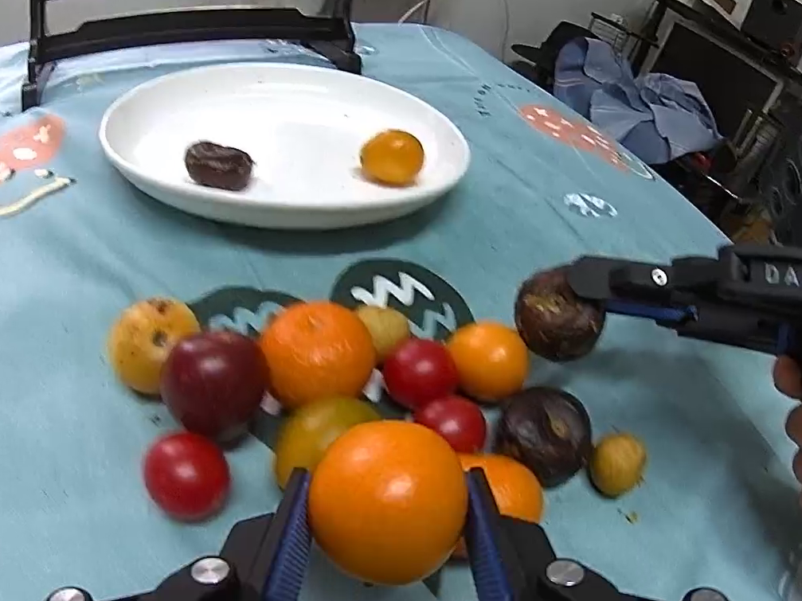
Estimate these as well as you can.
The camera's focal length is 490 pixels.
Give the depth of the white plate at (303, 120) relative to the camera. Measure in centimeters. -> 36.6 cm.
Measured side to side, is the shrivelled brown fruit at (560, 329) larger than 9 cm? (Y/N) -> N.
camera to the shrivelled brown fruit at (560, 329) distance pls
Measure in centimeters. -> 19.6 cm.
